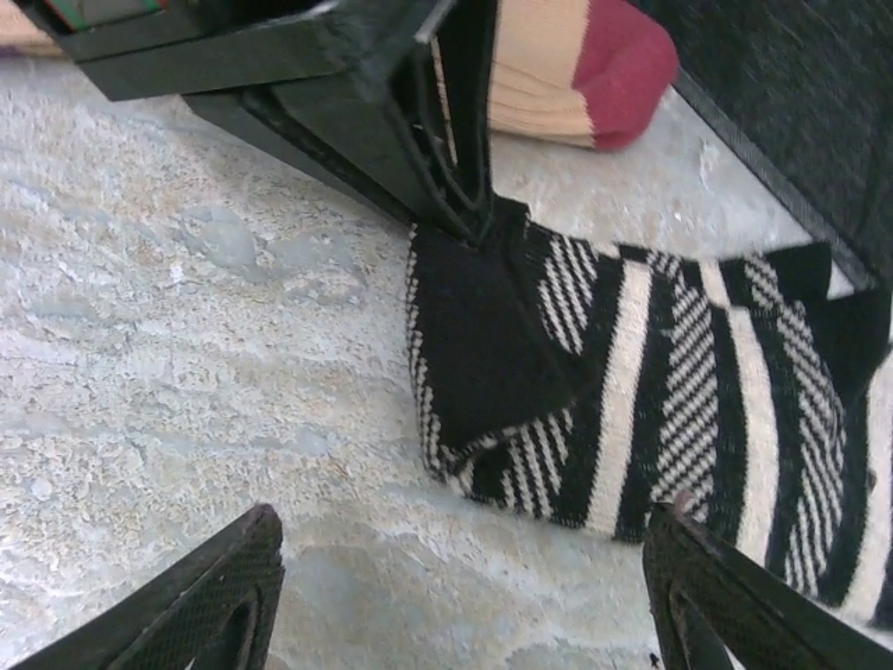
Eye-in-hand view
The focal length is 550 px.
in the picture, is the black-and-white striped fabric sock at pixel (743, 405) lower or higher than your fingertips higher
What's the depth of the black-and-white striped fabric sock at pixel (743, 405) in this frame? 16.0 centimetres
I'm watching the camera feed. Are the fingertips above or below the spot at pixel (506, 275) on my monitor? below
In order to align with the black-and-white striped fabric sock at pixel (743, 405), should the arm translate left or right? right
